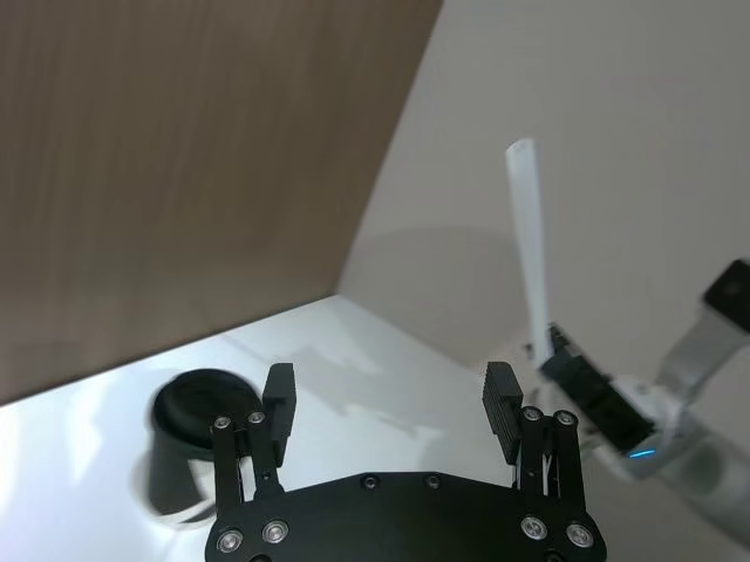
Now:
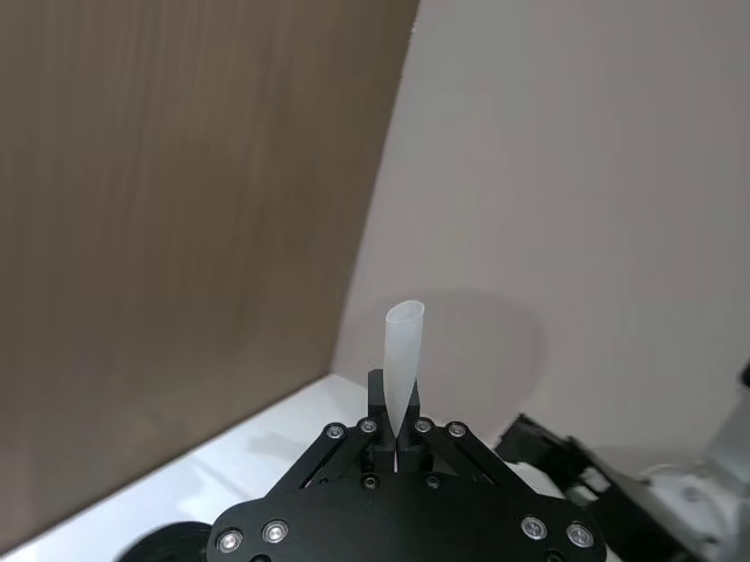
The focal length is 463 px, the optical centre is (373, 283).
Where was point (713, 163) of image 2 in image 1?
[723, 130]
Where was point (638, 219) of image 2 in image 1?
[644, 177]
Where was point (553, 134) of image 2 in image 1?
[578, 85]
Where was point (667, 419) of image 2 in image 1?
[638, 365]
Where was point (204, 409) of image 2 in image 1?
[223, 301]
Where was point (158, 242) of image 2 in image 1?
[204, 134]
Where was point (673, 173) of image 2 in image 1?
[684, 136]
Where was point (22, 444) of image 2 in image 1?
[76, 295]
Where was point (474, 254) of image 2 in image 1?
[485, 195]
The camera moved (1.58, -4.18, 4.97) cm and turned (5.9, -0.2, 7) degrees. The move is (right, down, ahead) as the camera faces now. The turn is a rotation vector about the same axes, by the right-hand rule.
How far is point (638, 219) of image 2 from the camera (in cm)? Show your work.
In image 1: (644, 177)
Lens distortion: small
Corrected for the turn = (644, 177) rotated by (-5.9, 0.2, -7) degrees = (629, 194)
Shift in y = 194 - 219 = -25 px
Pixels from centre = 194 - 283 = -89 px
Depth = (focal length * move down - pixels from centre * move ahead) / shift = (463 * (-4.18) - (-89) * 4.97) / (-25) = (-1935.34 - (-442.33)) / (-25) = -1493.01 / (-25) = 59.7 cm
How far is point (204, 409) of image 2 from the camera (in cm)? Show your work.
In image 1: (223, 301)
Lens distortion: small
Corrected for the turn = (223, 301) rotated by (-5.9, 0.2, -7) degrees = (229, 367)
Shift in y = 367 - 409 = -42 px
Pixels from centre = 367 - 283 = 84 px
Depth = (focal length * move down - pixels from centre * move ahead) / shift = (463 * (-4.18) - 84 * 4.97) / (-42) = (-1935.34 - 417.48) / (-42) = -2352.82 / (-42) = 56.0 cm
